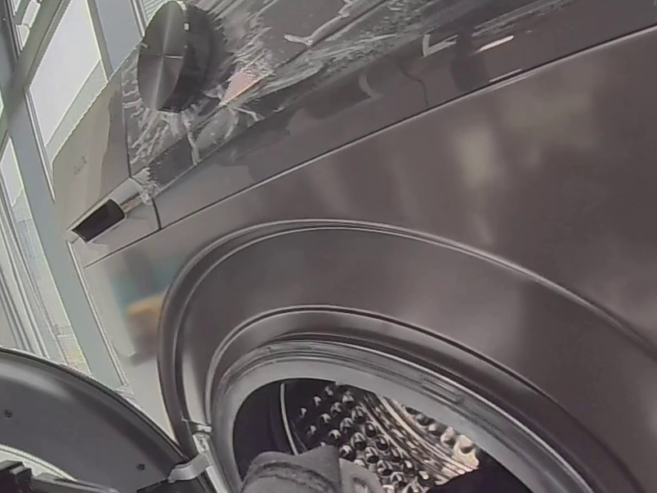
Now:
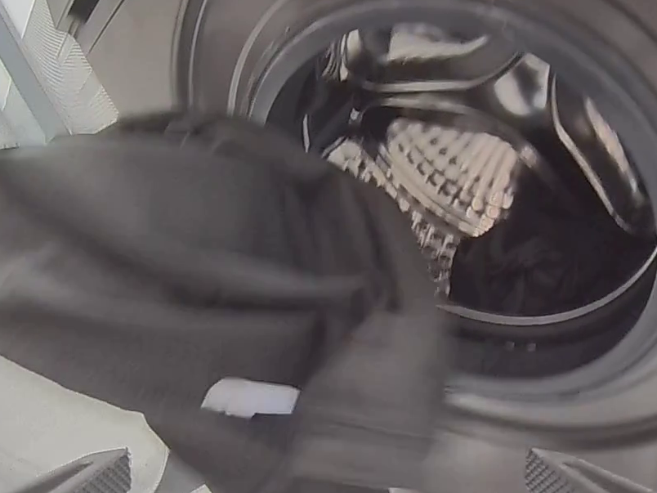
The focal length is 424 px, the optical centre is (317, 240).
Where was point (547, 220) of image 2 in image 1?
[514, 483]
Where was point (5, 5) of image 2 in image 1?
[37, 120]
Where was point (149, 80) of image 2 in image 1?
[137, 320]
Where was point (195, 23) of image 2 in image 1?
[185, 299]
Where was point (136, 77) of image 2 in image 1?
[126, 311]
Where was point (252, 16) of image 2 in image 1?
[237, 317]
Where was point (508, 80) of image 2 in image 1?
hidden
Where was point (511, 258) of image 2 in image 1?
out of view
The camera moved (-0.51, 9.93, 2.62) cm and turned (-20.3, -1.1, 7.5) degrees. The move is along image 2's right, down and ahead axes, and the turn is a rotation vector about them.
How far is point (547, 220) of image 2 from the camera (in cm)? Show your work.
In image 1: (514, 483)
Lens distortion: too large to triangulate
Estimated depth ~ 41.3 cm
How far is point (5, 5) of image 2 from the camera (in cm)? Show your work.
In image 1: (37, 120)
Lens distortion: too large to triangulate
Estimated depth ~ 186.3 cm
